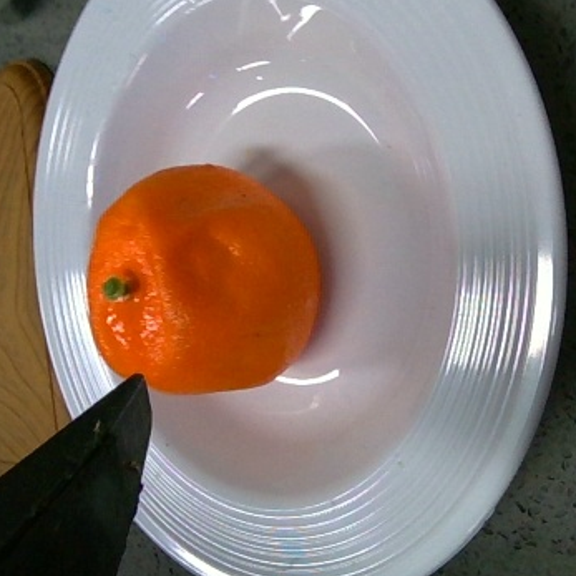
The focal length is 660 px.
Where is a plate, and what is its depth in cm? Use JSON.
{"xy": [288, 32], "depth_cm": 21.0}
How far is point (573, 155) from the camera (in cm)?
17.3
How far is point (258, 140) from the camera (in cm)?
23.2
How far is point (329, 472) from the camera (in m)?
0.20
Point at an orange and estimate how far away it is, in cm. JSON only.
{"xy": [203, 273], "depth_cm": 18.0}
